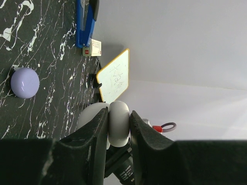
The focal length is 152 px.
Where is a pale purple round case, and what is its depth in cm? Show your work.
Location: (24, 83)
Edge pixels: (25, 67), (25, 98)
Apparent span = 98 - 67 = 31 px
True span ≈ 4.9 cm
Depth = focal length * true span / apparent span = 152 * 4.9 / 31 = 24.0 cm
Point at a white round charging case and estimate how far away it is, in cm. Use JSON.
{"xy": [119, 125], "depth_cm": 13.0}
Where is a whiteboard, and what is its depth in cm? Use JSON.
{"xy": [114, 79], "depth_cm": 72.7}
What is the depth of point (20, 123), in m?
0.251
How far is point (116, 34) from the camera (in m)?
0.614
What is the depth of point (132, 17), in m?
0.522
